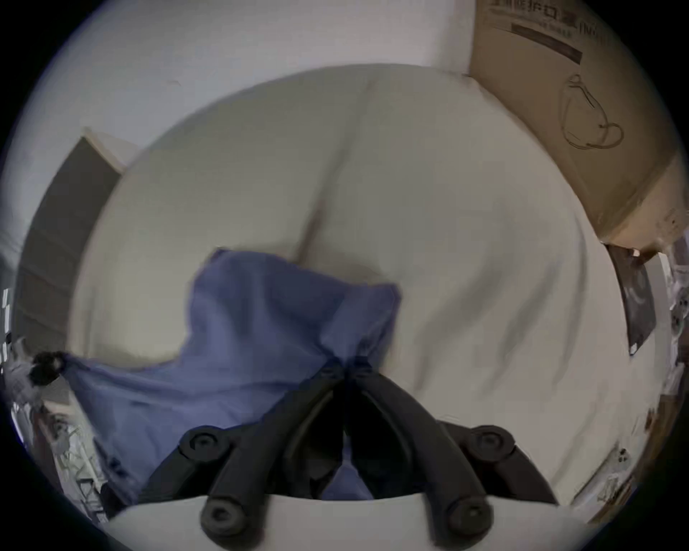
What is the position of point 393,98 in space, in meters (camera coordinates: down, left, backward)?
(-0.276, -0.076, -0.232)

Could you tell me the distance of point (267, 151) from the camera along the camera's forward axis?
0.209 m

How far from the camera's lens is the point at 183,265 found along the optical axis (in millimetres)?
168

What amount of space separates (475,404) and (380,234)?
0.452 ft

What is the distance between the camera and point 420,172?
6.51 inches

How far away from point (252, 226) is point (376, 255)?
11.2 centimetres

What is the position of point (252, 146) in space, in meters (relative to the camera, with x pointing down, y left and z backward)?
(-0.175, 0.124, -0.221)

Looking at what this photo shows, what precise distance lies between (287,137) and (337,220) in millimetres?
158

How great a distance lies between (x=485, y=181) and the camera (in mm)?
156

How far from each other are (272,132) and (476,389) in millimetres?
355

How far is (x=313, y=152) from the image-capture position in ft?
0.633

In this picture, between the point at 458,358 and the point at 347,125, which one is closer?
the point at 458,358

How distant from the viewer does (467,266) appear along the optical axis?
5.12 inches

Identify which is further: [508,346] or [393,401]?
[508,346]

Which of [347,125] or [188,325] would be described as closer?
[188,325]

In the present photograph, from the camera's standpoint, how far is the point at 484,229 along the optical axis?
0.453 ft

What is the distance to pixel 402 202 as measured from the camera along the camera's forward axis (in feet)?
0.508

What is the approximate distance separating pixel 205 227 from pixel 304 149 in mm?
138

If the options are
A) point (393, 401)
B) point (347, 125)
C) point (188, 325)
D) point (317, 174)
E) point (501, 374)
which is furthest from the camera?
point (347, 125)

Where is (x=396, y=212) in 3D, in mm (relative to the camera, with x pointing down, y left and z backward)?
(-50, -41, -152)

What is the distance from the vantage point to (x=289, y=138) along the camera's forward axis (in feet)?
0.696

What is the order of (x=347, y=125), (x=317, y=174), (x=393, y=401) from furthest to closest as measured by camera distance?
1. (x=347, y=125)
2. (x=317, y=174)
3. (x=393, y=401)

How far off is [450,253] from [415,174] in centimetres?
8.4
